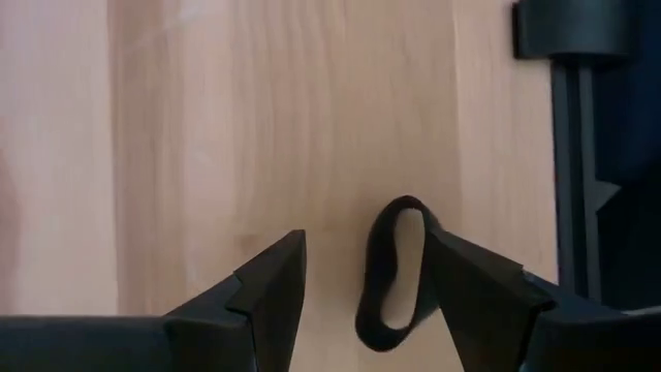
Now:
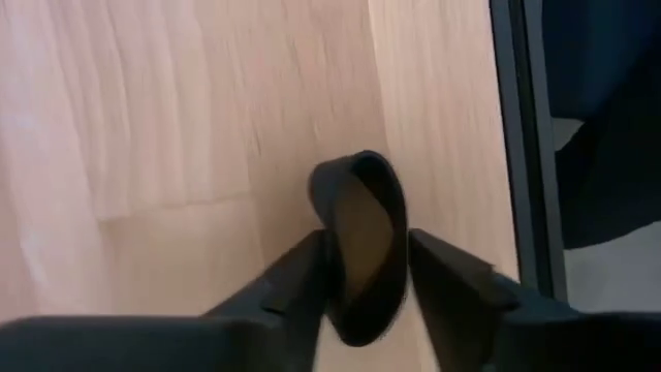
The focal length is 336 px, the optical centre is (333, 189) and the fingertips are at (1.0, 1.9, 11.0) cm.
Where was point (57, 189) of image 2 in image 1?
[212, 208]
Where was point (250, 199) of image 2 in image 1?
[348, 232]
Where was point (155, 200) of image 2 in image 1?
[279, 225]
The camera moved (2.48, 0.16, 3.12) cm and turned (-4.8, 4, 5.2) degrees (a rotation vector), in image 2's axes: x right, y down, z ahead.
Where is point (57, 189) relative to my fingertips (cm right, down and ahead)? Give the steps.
Same point in image 1: (212, 208)
Lens distortion: small
Without the rotation = (212, 208) rotated by (4.8, -4, -5.2) degrees = (186, 192)
Shift in x = 186 - 57 = 129 px
Pixels from centre = 186 - 333 = -147 px
Depth = (focal length * move right - pixels from centre * move ahead) / shift = (336 * 2.48 - (-147) * 3.12) / 129 = (833.28 - (-458.64)) / 129 = 1291.92 / 129 = 10.0 cm
Right of the camera = (x - centre x) * depth / focal length = (57 - 333) * 10.0 / 336 = -8.2 cm
Down from the camera = (y - centre y) * depth / focal length = (189 - 189) * 10.0 / 336 = 0.0 cm
Offset = (right, down, depth) - fingertips = (-8.2, 0.0, 10.0) - (1.0, 1.9, 11.0) = (-9.2, -1.9, -1.0) cm
If I closed now, would that point be between the fingertips? no
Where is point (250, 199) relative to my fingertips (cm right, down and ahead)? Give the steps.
Same point in image 1: (348, 232)
Lens distortion: small
Without the rotation = (348, 232) rotated by (4.8, -4, -5.2) degrees = (327, 203)
Shift in x = 327 - 250 = 77 px
Pixels from centre = 327 - 333 = -6 px
Depth = (focal length * move right - pixels from centre * move ahead) / shift = (336 * 2.48 - (-6) * 3.12) / 77 = (833.28 - (-18.72)) / 77 = 852 / 77 = 11.1 cm
Right of the camera = (x - centre x) * depth / focal length = (250 - 333) * 11.1 / 336 = -2.7 cm
Down from the camera = (y - centre y) * depth / focal length = (199 - 189) * 11.1 / 336 = 0.3 cm
Offset = (right, down, depth) - fingertips = (-2.7, 0.3, 11.1) - (1.0, 1.9, 11.0) = (-3.7, -1.6, 0.1) cm
If I closed now, would that point be between the fingertips? maybe
